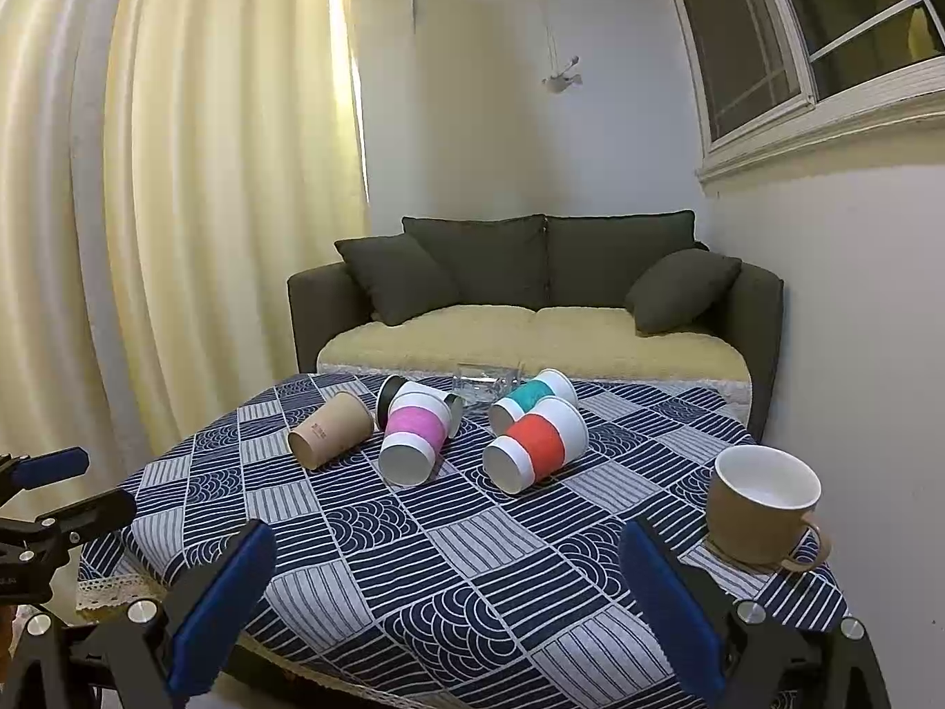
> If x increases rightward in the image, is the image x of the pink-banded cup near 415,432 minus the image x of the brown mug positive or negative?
Negative.
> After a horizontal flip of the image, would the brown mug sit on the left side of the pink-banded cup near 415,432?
Yes.
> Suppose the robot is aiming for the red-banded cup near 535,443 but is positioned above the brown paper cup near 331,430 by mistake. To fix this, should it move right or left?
Right.
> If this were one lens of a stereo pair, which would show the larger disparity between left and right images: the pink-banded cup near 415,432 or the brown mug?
The brown mug.
